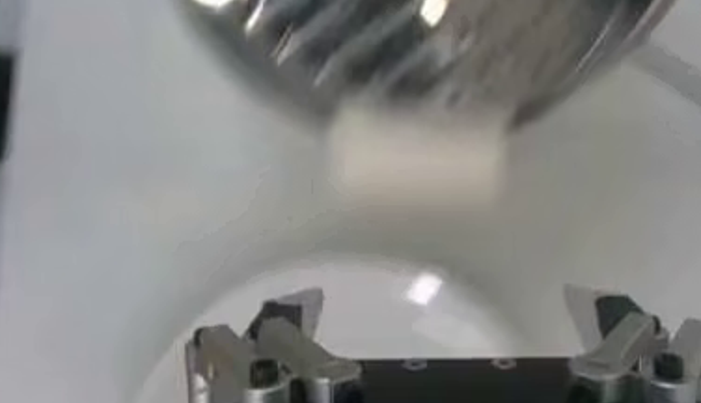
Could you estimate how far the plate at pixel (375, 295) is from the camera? Around 46.6 centimetres
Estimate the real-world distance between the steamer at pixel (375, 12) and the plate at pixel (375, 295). Around 21.3 centimetres
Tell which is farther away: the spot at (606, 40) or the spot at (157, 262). The spot at (157, 262)
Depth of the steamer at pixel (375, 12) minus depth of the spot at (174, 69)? Around -14.2 centimetres
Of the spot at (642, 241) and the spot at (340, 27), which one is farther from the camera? The spot at (642, 241)
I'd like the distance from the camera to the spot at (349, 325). Around 46.9 centimetres
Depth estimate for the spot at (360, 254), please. Around 48.2 centimetres
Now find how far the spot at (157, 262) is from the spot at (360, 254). Around 15.1 centimetres
